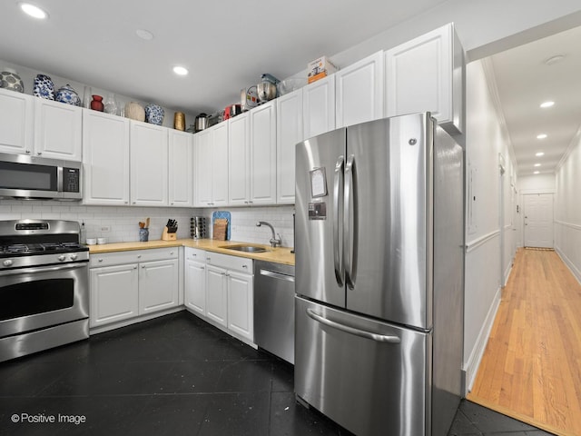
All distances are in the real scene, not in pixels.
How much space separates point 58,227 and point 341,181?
10.4 ft

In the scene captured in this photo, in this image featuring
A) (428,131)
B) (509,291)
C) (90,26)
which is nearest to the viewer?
(428,131)

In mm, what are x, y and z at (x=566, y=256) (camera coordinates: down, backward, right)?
(921, -6449, 6598)

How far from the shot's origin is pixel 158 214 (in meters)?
3.86

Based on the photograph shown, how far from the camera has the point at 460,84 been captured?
5.77 feet

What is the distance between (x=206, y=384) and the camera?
2004 mm

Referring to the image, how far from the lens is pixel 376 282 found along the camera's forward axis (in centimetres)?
136

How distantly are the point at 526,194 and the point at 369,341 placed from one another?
11810 mm

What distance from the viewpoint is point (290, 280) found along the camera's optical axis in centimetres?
212

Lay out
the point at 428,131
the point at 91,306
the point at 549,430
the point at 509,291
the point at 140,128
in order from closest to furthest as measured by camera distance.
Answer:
the point at 428,131 < the point at 549,430 < the point at 91,306 < the point at 140,128 < the point at 509,291

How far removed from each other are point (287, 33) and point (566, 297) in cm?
527

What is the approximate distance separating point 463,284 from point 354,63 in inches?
76.5

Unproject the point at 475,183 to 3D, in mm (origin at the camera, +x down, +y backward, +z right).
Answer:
(-285, -2207, 1509)

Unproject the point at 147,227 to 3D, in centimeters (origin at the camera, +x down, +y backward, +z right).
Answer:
(13, -365, -193)

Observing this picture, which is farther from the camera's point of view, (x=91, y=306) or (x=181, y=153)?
(x=181, y=153)

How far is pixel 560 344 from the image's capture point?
2.63 m

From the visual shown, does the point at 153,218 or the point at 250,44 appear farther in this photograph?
the point at 153,218

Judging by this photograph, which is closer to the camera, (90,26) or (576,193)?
(90,26)

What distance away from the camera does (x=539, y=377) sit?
2.13 m

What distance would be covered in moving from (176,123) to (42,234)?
207cm

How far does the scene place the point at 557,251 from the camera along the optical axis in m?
8.26

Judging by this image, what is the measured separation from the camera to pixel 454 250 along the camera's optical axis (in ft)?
5.30

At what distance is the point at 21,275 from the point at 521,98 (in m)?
5.92
